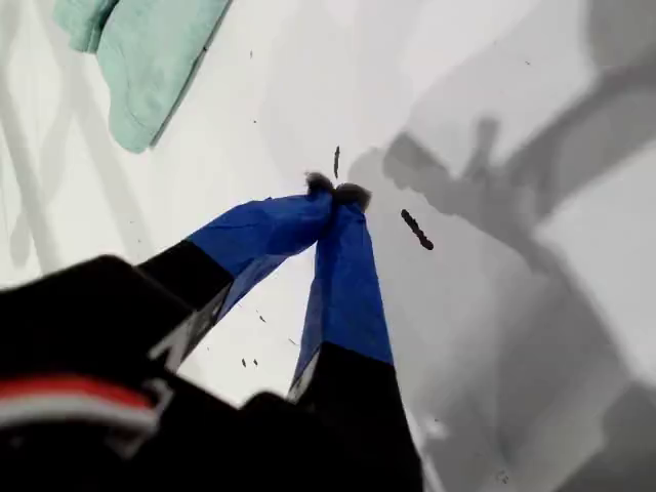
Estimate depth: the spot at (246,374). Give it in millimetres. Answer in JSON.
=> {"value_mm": 230}
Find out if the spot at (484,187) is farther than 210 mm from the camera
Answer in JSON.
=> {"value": false}
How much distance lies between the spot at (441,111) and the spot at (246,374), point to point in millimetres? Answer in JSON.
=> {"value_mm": 148}
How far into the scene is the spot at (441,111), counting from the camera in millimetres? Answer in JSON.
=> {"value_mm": 143}
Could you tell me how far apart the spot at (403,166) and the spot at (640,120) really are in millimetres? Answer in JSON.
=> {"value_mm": 62}
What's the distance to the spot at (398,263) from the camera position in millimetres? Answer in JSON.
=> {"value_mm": 164}
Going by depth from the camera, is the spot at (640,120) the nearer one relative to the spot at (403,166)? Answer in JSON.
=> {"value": true}
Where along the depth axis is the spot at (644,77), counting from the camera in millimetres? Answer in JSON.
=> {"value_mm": 111}
